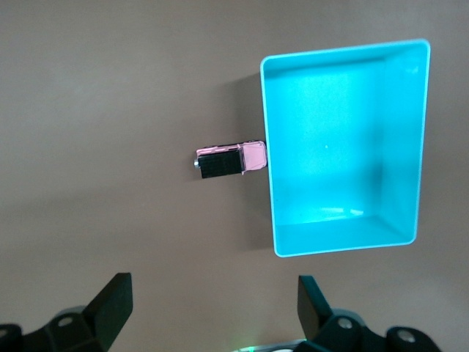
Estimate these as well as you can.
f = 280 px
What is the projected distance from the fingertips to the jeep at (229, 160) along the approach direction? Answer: Approx. 13.5 inches.
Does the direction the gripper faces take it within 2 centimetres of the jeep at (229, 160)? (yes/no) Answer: No.
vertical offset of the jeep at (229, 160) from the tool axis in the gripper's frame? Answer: Up: 1.9 inches.
